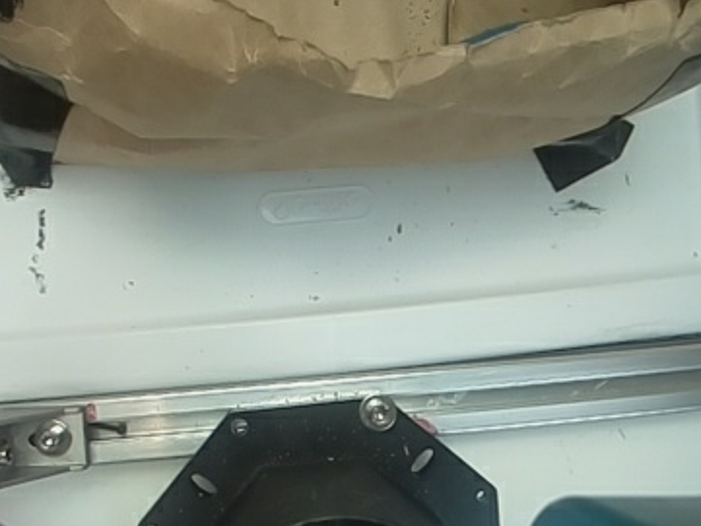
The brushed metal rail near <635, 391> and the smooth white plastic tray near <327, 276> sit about 15.1 cm from each other.
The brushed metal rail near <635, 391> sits 30.3 cm from the camera.
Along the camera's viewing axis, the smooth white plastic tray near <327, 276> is 28.8 cm out.
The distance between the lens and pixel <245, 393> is 27.6 cm.
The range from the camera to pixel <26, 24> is 16.5 cm.
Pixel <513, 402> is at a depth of 29.5 cm.
